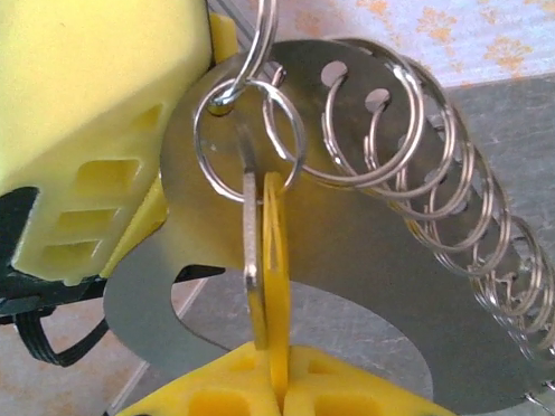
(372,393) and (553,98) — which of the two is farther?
(553,98)

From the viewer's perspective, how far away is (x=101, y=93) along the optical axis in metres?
0.06

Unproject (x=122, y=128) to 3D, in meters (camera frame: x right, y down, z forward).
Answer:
(-0.023, -0.012, 0.064)

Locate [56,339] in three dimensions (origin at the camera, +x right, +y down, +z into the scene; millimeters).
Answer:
(-345, 205, 688)

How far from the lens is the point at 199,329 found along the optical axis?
2.124 feet

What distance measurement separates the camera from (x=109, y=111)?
0.202ft

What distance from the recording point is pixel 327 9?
2.133 ft

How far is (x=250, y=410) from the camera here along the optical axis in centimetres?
6.9

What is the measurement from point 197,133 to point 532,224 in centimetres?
41.9

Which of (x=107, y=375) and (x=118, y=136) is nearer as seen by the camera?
(x=118, y=136)

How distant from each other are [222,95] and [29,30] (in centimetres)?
3.0

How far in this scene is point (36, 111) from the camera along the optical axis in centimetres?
6.2

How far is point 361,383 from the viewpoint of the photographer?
0.241 ft

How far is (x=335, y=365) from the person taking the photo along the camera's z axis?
0.08 m

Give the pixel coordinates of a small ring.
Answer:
(201, 157)

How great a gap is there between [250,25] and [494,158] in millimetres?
502

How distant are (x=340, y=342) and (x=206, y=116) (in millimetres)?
432

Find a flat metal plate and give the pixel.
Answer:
(373, 275)

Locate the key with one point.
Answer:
(252, 257)

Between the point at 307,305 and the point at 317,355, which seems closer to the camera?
the point at 317,355
